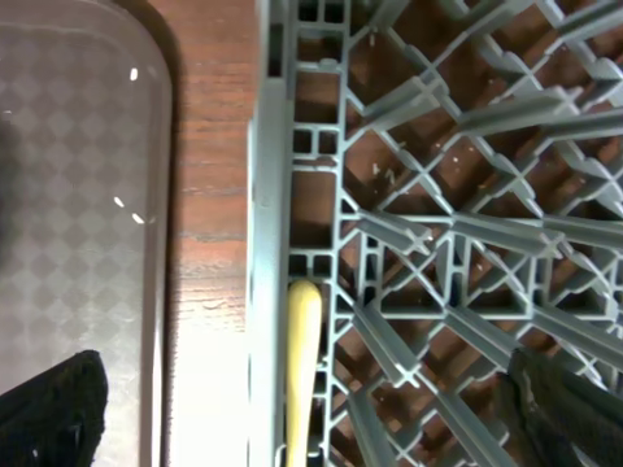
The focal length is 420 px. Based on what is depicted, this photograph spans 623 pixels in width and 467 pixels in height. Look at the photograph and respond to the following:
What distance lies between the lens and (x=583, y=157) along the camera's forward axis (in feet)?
0.77

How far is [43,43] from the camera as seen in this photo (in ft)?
0.71

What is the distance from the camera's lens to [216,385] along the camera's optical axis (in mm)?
250

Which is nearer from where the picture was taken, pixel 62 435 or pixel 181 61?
pixel 62 435

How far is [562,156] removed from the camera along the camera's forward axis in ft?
0.80

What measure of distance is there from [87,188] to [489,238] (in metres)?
0.21

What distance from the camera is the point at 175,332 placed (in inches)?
9.60

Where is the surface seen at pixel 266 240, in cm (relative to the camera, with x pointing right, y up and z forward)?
(-1.5, -0.2, 14.2)

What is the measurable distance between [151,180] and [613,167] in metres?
0.26

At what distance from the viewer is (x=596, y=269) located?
9.43 inches

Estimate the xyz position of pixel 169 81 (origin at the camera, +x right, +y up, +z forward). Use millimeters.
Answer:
(-76, 82, 222)

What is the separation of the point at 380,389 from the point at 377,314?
0.07 metres

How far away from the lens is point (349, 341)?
253mm

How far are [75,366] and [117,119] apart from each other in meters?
0.18

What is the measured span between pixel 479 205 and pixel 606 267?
0.08 metres

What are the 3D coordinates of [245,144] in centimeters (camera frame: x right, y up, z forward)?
(-3.7, 5.0, 23.4)

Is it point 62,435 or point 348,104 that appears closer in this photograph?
point 62,435

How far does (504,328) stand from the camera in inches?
9.93

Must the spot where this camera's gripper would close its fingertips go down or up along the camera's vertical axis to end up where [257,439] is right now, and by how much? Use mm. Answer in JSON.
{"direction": "down", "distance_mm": 39}

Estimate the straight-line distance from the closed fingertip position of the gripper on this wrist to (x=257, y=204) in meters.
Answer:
0.07

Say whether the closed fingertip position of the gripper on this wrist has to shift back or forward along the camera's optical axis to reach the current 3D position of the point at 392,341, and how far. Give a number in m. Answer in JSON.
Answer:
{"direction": "forward", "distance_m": 0.092}

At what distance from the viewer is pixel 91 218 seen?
9.02 inches

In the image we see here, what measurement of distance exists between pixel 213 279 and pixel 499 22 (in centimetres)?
20.2

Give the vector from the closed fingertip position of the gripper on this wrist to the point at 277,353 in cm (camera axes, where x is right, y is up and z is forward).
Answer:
(-0.9, -0.7, 5.2)

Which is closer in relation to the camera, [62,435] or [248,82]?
[62,435]
